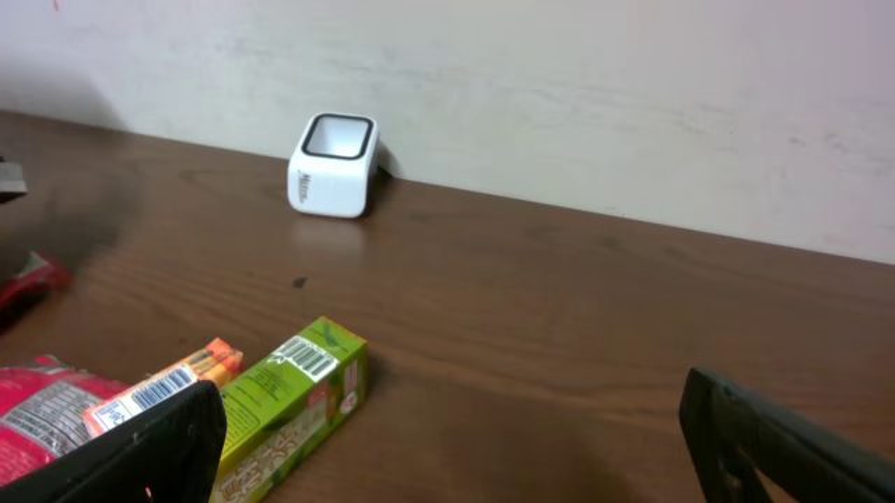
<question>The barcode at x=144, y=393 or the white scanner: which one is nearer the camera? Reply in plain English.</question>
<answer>Pretty sure it's the barcode.</answer>
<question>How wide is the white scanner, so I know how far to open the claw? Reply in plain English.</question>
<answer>It's about 90 mm across.</answer>
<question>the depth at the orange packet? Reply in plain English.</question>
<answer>Its depth is about 241 mm.</answer>
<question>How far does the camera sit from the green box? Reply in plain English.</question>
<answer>Its depth is about 221 mm.</answer>
